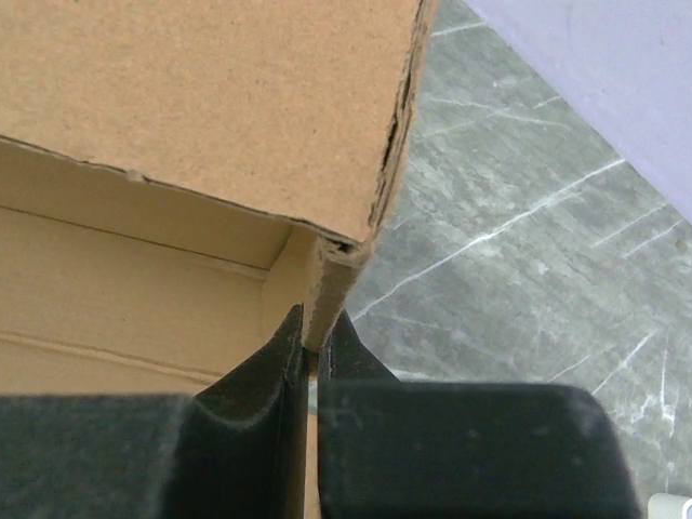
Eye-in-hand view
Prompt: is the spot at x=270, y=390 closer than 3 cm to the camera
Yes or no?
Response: no

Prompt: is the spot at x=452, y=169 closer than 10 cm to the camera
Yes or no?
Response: no

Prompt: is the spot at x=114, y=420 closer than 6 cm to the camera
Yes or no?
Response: yes

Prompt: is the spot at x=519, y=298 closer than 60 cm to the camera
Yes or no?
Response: yes

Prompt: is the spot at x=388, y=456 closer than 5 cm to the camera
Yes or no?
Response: yes

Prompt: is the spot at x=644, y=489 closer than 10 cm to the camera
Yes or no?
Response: no

